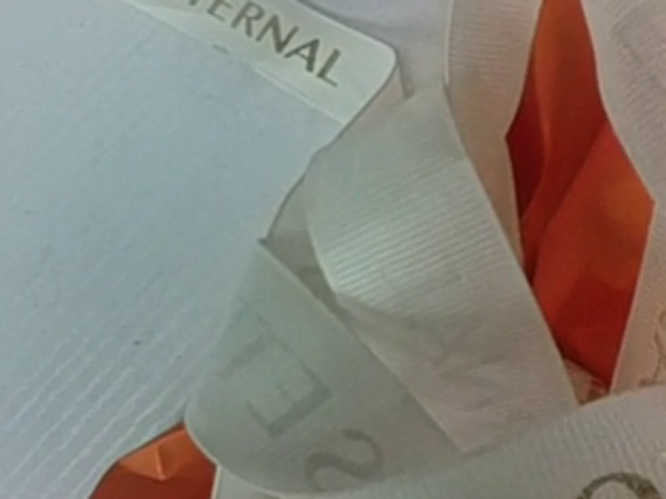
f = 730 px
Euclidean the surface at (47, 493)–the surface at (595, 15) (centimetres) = 17.2
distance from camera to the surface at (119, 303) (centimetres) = 18.6
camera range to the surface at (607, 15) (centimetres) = 8.2
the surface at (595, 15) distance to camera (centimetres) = 8.4
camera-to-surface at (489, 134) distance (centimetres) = 9.6
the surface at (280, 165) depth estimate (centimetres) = 18.8
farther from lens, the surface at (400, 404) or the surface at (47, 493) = surface at (47, 493)
